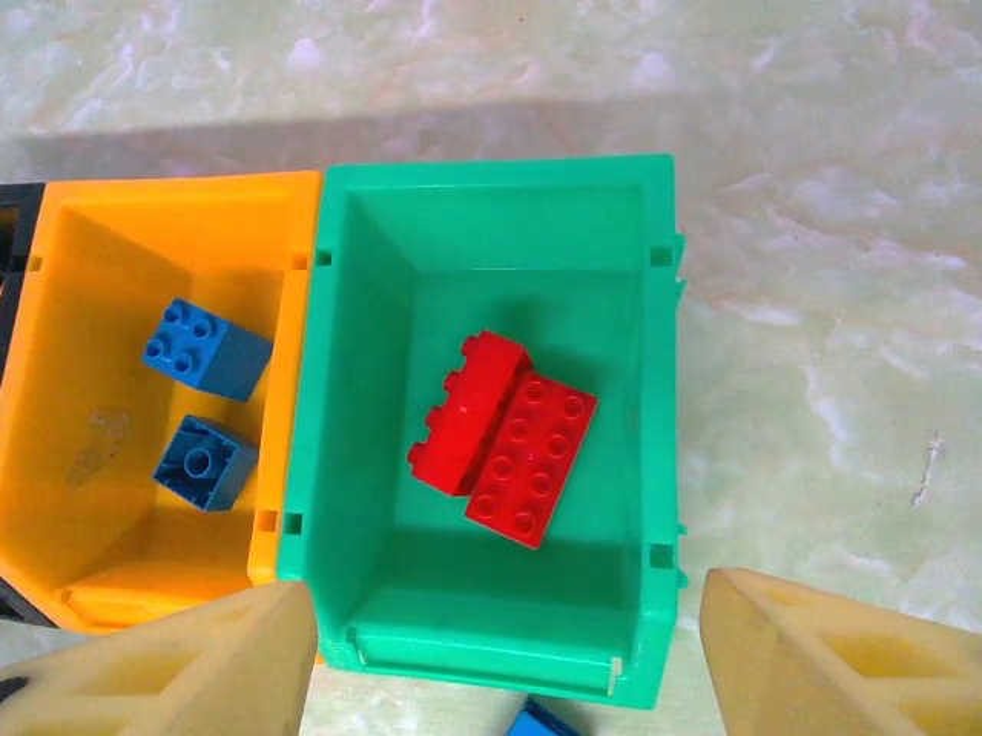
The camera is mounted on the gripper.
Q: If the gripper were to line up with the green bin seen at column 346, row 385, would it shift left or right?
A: Left.
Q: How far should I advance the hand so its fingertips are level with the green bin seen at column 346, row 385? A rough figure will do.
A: 12 centimeters.
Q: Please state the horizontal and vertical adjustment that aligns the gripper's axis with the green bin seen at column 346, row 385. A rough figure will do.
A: Left 5 centimeters, down 2 centimeters.
